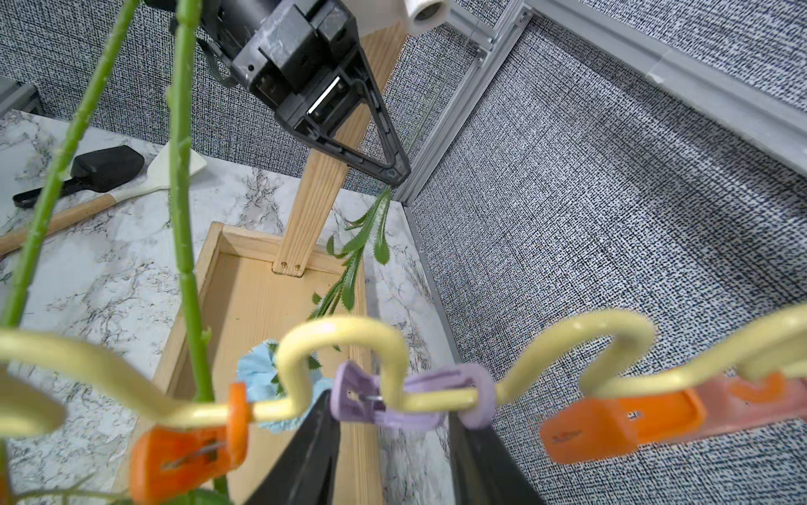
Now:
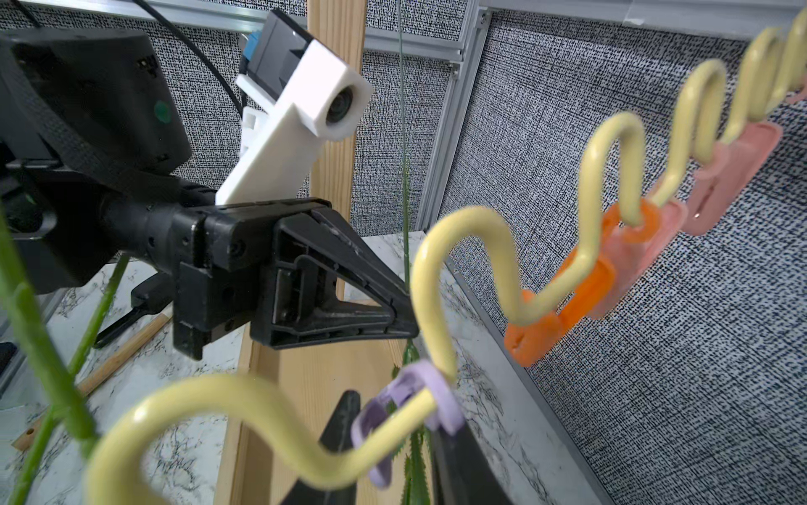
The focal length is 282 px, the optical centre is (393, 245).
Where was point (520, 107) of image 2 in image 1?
[528, 117]
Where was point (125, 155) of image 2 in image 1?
moved
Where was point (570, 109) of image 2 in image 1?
[572, 136]
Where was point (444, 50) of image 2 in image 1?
[478, 32]
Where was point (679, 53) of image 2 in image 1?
[676, 122]
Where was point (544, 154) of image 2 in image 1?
[535, 169]
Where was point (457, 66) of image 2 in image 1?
[484, 53]
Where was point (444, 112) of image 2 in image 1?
[457, 94]
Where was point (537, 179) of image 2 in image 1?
[522, 190]
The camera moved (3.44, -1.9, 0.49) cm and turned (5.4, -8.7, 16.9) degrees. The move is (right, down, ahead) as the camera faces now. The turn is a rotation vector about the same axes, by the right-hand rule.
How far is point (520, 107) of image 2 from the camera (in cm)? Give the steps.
Match in image 1: (528, 117)
Lens distortion: small, but non-square pixels can throw off triangulation
Estimated depth ≈ 49.7 cm
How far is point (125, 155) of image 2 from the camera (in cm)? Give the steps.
Match in image 1: it moved, so can't triangulate
Estimated depth ≈ 13.3 cm
